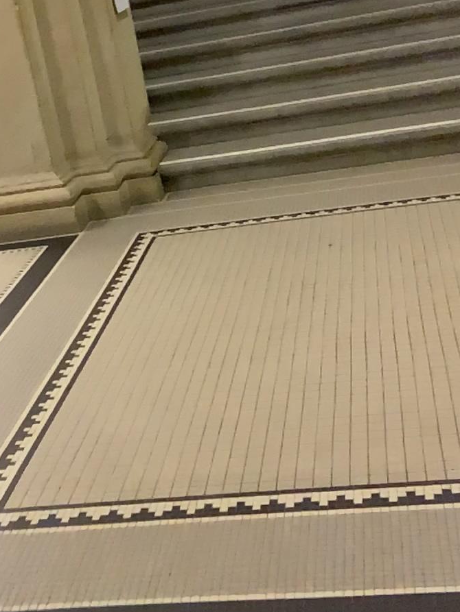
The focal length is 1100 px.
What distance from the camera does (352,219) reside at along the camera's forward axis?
15.5 ft

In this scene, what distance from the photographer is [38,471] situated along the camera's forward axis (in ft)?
9.90

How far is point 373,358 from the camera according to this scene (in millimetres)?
3366

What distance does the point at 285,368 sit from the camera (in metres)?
3.40

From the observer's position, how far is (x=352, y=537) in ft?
8.22

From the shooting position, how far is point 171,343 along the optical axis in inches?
148

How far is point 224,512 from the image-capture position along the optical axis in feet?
8.81

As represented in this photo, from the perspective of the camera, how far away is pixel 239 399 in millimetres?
3257

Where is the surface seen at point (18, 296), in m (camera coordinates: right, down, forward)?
(-0.87, -0.04, 4.48)

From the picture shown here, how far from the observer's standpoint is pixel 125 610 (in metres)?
2.41
